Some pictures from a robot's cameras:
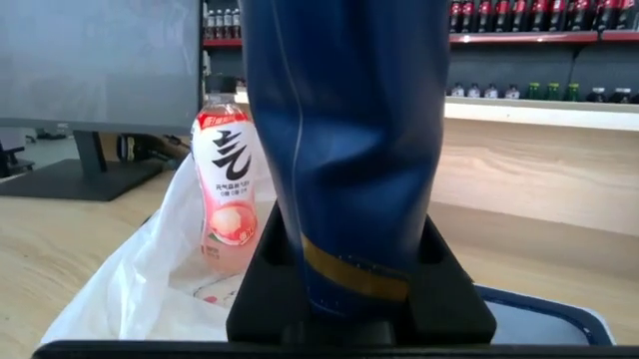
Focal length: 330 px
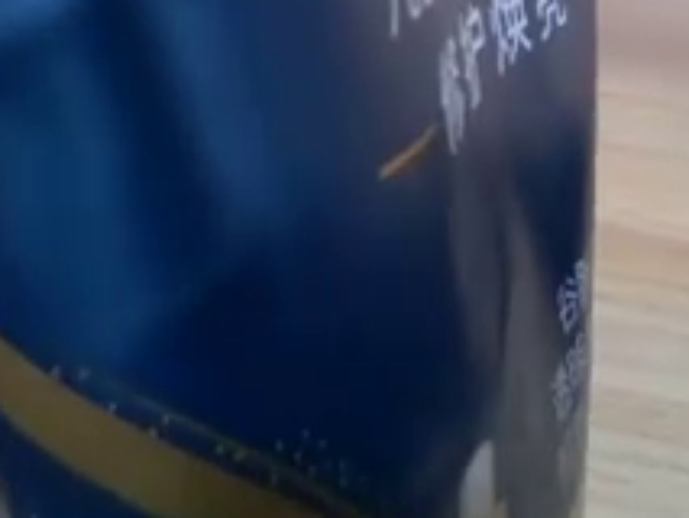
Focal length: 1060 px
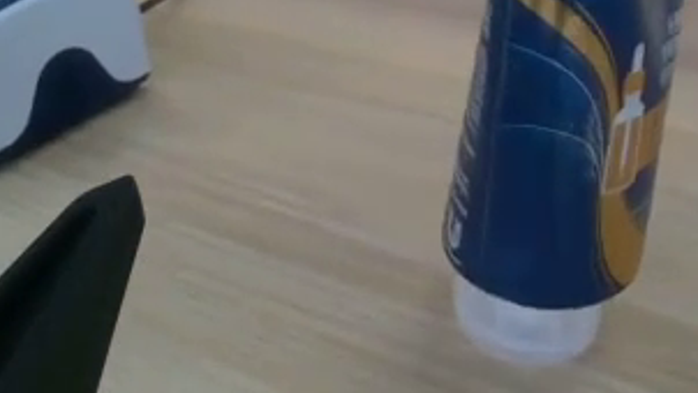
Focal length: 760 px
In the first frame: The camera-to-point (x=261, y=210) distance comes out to forty-four centimetres.
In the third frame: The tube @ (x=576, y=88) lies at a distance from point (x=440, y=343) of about ten centimetres.
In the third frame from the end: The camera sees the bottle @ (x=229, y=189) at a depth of thirty-four centimetres.
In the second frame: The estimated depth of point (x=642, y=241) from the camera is twenty-six centimetres.
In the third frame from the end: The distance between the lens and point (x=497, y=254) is forty-three centimetres.
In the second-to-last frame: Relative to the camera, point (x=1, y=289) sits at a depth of six centimetres.
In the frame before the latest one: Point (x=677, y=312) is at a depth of twenty-five centimetres.
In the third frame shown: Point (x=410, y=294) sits twenty-six centimetres from the camera.
